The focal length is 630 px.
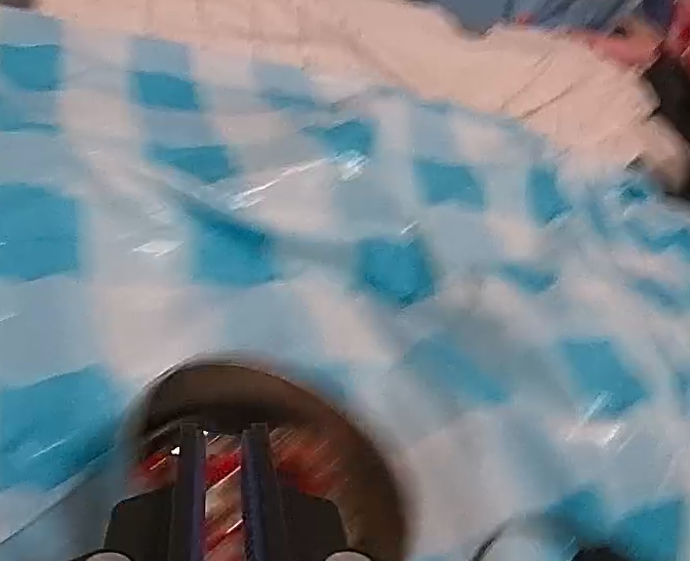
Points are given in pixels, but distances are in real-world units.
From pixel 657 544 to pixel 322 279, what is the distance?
23.7 cm

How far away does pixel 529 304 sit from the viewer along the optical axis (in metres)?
0.361

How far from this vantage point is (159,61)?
48.3 centimetres

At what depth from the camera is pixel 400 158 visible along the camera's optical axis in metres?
0.479

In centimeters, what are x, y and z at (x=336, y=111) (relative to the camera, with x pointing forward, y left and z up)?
(47.6, 0.4, 12.9)

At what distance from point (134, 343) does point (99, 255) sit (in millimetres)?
55

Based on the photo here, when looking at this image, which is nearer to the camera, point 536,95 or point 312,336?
point 312,336

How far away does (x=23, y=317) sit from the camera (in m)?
0.236

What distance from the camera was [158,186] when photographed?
32.2 centimetres

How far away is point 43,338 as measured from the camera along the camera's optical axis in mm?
233

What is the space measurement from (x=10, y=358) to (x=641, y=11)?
1466 millimetres

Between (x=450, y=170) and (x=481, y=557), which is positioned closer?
(x=481, y=557)

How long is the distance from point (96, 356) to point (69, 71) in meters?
0.273

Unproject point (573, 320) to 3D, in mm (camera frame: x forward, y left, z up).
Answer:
(362, -138, -23)

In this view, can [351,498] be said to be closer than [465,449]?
Yes

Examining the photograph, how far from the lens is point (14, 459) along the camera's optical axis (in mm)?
187

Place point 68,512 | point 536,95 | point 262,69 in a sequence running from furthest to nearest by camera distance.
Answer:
point 536,95 → point 262,69 → point 68,512

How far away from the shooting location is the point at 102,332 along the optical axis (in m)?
0.250

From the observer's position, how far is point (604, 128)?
2.791ft

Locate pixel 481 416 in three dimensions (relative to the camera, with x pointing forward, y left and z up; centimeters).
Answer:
(28.3, -6.4, -6.2)

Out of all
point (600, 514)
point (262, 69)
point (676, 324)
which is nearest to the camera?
point (600, 514)

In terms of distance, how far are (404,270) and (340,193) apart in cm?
6.1

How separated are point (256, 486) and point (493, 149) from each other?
48.1cm
